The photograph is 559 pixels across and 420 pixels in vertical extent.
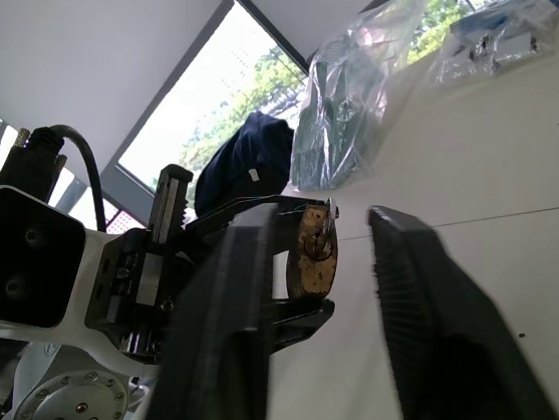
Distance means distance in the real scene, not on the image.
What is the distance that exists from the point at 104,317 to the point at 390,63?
20.30 inches

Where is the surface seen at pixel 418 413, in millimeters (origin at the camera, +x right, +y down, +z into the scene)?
(24, 35, 68)

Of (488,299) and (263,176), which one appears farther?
(263,176)

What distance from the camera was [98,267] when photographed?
162 mm

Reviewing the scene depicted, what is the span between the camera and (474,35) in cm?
43.6

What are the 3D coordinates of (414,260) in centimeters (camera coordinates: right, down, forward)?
(2.4, 0.9, 6.9)

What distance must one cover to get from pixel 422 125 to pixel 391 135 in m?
0.046

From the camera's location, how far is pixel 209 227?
0.537 ft

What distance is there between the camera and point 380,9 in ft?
1.765

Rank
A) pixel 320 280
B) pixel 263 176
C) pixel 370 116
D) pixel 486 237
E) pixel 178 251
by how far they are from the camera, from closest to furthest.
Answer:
pixel 320 280, pixel 178 251, pixel 486 237, pixel 370 116, pixel 263 176

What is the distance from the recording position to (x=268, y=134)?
0.998m

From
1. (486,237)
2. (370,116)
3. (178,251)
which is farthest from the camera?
(370,116)

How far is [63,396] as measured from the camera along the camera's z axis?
8.19 inches

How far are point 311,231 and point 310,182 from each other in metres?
0.463

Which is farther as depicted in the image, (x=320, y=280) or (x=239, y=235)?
(x=320, y=280)

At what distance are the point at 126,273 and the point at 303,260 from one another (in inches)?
2.68

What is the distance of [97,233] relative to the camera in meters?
0.165

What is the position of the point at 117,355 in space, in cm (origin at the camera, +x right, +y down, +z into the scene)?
(-6.9, 6.2, 17.2)

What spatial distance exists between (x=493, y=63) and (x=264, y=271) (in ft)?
1.420

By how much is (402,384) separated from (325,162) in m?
0.473

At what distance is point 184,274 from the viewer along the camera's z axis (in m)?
0.158

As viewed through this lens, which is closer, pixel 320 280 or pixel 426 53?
pixel 320 280

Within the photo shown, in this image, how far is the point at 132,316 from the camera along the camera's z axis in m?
0.141
